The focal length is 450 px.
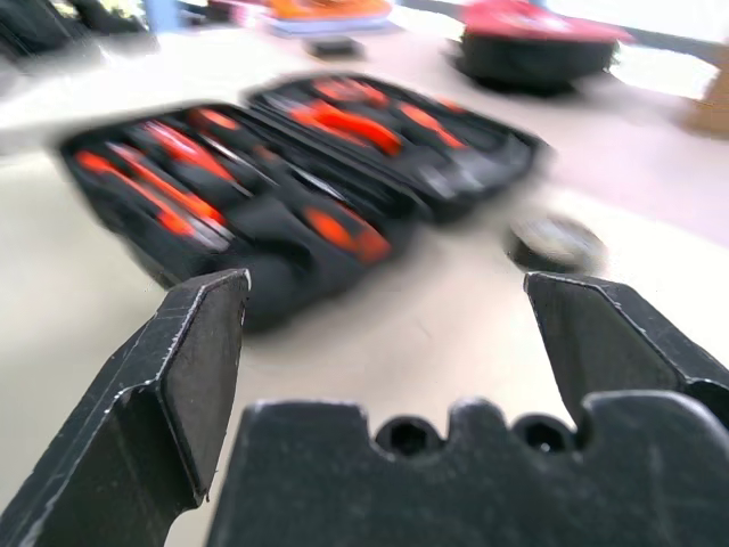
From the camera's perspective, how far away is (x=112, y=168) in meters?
0.29

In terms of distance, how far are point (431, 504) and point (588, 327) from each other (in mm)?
52

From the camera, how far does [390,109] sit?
14.75 inches

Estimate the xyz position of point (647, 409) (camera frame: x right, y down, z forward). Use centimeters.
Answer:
(3.3, 1.6, 5.1)

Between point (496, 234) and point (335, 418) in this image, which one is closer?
point (335, 418)

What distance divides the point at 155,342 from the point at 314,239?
16.8 centimetres

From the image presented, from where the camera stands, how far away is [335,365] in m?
0.19

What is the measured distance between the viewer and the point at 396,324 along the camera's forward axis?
0.710 feet

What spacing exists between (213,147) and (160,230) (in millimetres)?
110

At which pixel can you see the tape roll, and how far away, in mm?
(555, 242), 273 mm

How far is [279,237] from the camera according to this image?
0.768ft

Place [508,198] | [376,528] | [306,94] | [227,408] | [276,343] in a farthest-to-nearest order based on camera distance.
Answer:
[306,94] → [508,198] → [276,343] → [227,408] → [376,528]

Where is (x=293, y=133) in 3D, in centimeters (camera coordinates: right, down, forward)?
(-4.7, -9.8, 32.5)

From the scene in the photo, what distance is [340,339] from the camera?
207mm

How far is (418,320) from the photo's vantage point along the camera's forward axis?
0.22 meters

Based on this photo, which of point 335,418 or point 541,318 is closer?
point 335,418

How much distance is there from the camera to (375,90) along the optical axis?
415 mm

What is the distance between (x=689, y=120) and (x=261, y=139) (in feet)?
1.38
